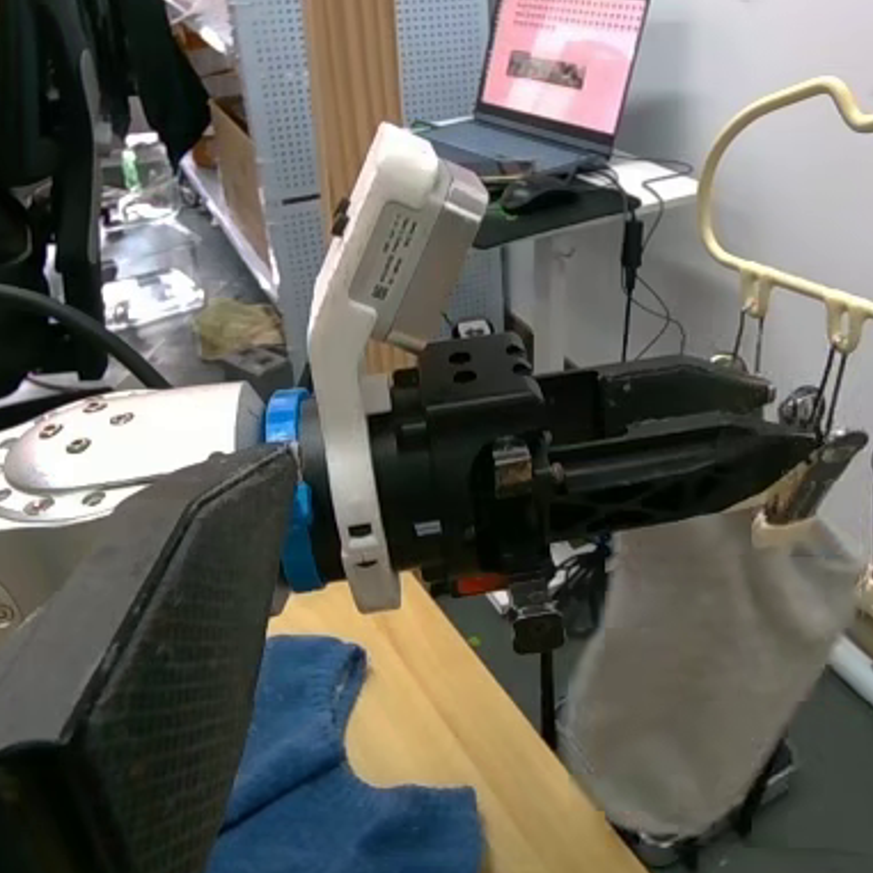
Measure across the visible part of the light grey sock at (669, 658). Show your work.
Real size ~ 7.9 cm
Edges: (595, 634), (802, 701)
Size in the image = sqrt((802 - 595)**2 + (701 - 634)**2) = 218 px
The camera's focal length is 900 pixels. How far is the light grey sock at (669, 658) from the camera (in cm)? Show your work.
Depth = focal length * real size / size in the image = 900 * 7.9 / 218 = 32.6 cm
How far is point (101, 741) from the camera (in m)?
0.060
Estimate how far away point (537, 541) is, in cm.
21.6
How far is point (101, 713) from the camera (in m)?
0.061
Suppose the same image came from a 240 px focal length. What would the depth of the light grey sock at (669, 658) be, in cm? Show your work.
Depth = focal length * real size / size in the image = 240 * 7.9 / 218 = 8.7 cm
